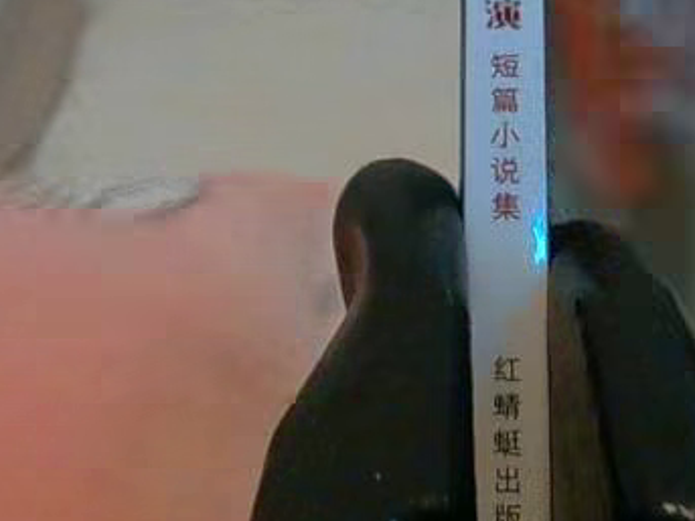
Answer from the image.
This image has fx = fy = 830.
Relative to the camera, is the point at x=390, y=209 farther off than the point at x=225, y=392? Format: JSON
Answer: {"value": false}
How much more remote from the camera is the point at x=120, y=274 than the point at x=542, y=390, in inches? Format: JSON
Answer: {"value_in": 7.5}
Depth reading at the point at x=647, y=371, in inches? Format: JSON
Answer: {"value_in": 2.6}
Can you estimate how far the point at x=542, y=390 is from the point at x=274, y=461, in inches? Format: JSON
Answer: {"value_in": 1.3}
Range to the point at x=434, y=272, in inches? Format: JSON
Answer: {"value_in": 3.1}
